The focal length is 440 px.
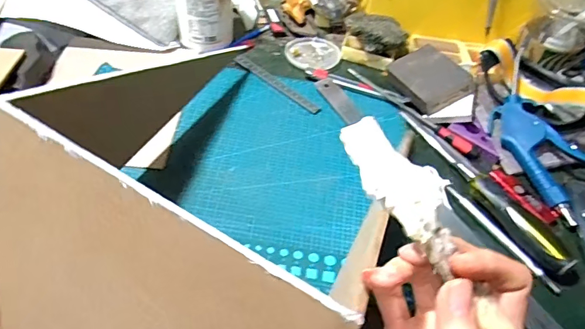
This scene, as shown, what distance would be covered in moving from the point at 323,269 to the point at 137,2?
44.3 cm

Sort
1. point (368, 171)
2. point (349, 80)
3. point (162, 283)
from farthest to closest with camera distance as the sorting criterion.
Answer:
point (349, 80), point (162, 283), point (368, 171)

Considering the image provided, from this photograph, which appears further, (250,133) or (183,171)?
(250,133)

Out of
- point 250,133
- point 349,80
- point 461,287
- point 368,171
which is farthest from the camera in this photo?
point 349,80

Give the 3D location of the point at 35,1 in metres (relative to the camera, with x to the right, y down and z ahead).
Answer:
(-0.335, -0.213, 0.578)

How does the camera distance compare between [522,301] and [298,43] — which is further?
[298,43]

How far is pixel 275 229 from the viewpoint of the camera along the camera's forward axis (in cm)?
44.2

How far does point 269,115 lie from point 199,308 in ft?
1.078

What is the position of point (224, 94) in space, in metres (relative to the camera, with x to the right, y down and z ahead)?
(-0.087, -0.089, 0.563)

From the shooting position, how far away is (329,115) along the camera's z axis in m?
0.557

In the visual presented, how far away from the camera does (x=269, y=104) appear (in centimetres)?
56.1

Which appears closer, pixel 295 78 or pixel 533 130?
pixel 533 130

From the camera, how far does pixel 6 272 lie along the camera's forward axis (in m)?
0.296

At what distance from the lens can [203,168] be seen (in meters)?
0.484

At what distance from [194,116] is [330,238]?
0.223m

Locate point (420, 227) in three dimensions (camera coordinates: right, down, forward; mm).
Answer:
(63, 31, 218)

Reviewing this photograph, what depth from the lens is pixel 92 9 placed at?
23.13 inches

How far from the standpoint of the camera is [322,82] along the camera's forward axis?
0.590 meters

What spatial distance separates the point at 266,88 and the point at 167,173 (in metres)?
0.183

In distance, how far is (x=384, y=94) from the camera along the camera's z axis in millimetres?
580

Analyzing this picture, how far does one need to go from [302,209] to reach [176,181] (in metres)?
0.135

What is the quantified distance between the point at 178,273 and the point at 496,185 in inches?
14.62

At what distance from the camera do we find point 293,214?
0.455 meters
